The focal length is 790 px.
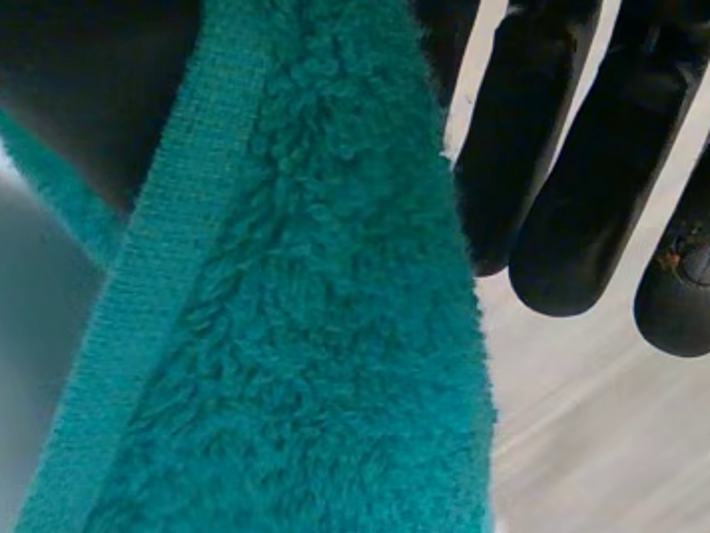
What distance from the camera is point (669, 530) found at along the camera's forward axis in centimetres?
58.1

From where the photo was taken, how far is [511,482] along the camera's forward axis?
0.662 m

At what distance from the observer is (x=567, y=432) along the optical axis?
2.116 feet

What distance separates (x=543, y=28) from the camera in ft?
0.444

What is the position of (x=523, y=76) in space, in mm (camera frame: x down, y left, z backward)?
(-33, -29, -137)

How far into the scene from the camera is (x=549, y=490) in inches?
25.30

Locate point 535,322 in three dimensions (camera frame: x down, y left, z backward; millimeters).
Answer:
(49, -160, -683)

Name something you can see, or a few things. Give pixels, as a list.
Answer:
- fluffy towel [296,462]

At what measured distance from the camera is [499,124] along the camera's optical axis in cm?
13.9

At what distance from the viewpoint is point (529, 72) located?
13.7 centimetres

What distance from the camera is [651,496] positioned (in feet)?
1.950
